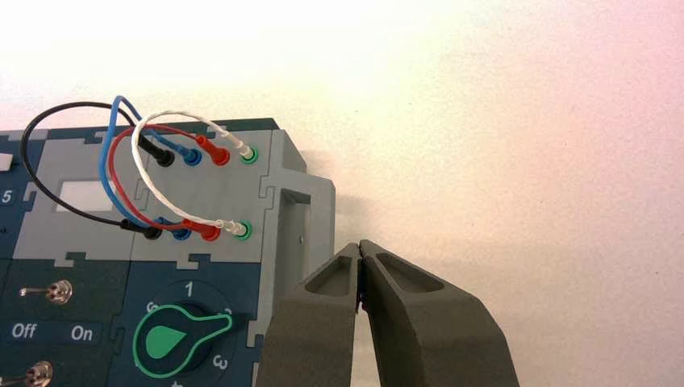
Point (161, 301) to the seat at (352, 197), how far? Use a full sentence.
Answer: I'd need a view that shows the seat, and this one doesn't.
i need the depth for the green knob
Tell me briefly.
Answer: The green knob sits about 203 mm away.
